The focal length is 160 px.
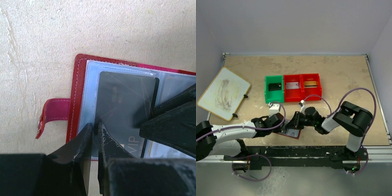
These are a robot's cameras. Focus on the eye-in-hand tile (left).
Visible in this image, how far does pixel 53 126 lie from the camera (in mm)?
153

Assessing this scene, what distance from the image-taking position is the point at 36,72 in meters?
0.141

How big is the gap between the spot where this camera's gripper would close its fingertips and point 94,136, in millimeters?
12

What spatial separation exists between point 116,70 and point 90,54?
0.027 m

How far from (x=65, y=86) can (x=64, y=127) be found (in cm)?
4.0

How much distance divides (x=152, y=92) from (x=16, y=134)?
5.28 inches

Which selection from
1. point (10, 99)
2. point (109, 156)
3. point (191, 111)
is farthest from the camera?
point (10, 99)

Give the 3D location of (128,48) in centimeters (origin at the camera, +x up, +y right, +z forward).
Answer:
(4.7, 2.9, 14.8)

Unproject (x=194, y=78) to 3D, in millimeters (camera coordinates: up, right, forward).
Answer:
(20, 97, 155)

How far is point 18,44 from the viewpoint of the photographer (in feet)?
0.440

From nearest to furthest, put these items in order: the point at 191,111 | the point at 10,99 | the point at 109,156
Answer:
the point at 109,156, the point at 191,111, the point at 10,99

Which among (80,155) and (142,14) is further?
(142,14)

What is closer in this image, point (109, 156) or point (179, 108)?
point (109, 156)

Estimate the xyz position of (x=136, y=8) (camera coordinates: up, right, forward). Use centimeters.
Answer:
(8.2, 3.5, 14.2)

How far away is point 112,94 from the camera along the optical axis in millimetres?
147

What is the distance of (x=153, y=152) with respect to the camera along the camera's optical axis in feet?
0.548

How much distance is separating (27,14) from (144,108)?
13.0 centimetres

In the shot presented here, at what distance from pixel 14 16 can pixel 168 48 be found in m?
0.140

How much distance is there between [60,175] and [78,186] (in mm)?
20

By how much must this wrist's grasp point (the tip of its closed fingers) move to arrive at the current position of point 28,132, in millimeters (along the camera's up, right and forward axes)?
(-6, -62, 2)

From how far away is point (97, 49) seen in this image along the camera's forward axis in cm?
14.4

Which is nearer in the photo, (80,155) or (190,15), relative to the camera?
(80,155)

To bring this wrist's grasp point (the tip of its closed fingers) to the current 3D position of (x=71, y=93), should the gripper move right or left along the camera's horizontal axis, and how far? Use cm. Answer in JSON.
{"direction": "left", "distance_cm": 2.2}

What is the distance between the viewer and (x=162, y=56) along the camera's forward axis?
155 millimetres

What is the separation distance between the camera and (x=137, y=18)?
14.4 cm

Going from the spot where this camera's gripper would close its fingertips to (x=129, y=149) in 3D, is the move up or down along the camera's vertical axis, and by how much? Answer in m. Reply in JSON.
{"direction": "down", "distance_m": 0.027}

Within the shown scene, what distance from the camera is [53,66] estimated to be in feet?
0.465
